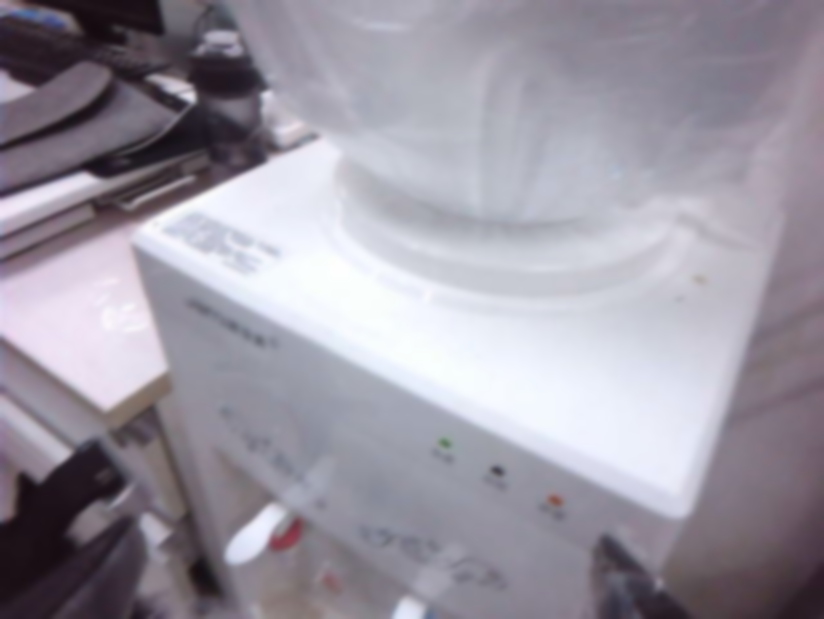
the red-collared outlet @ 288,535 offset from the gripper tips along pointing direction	18.2 centimeters.
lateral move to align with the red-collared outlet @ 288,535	Left: 7.9 centimeters.
